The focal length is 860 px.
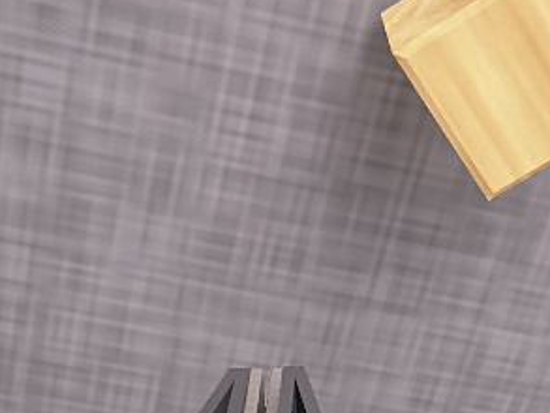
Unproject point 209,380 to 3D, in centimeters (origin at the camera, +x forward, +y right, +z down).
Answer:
(19.5, -1.4, 3.9)

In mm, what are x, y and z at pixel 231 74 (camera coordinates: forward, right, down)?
(164, -8, -25)

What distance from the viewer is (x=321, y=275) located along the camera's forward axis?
0.599 ft

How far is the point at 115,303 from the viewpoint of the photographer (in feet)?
0.616

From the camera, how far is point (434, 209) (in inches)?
6.88

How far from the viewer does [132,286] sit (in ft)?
0.609

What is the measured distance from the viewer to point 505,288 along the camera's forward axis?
0.182 metres

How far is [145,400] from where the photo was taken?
0.198m

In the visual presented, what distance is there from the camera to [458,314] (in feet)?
0.608

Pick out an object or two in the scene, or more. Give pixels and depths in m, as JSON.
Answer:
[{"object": "cube", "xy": [513, 57], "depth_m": 0.129}]

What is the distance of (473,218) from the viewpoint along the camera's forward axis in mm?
175
